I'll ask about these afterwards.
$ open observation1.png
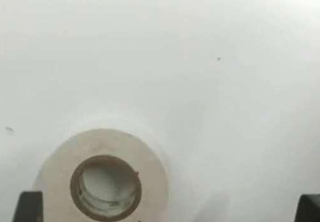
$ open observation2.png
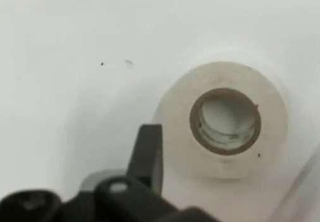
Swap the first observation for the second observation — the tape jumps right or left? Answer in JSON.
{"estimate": "right"}
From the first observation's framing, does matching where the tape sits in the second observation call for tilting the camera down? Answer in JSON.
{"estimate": "yes"}
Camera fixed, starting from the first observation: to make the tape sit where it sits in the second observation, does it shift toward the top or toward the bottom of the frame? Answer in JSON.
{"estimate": "toward the top"}
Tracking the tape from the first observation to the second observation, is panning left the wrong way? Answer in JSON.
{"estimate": "yes"}
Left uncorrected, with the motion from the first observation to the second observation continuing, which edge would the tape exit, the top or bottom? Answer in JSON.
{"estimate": "top"}
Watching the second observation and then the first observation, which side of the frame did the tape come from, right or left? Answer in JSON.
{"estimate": "right"}
